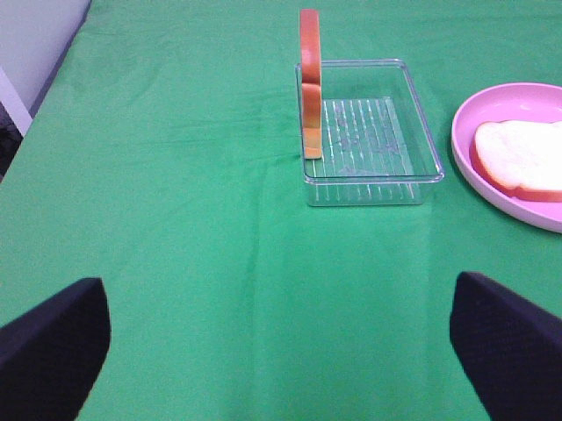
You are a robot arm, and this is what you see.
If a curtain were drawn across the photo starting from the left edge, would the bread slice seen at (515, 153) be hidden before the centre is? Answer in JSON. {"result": "no"}
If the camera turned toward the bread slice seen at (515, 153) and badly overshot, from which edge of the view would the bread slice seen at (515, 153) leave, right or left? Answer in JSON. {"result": "left"}
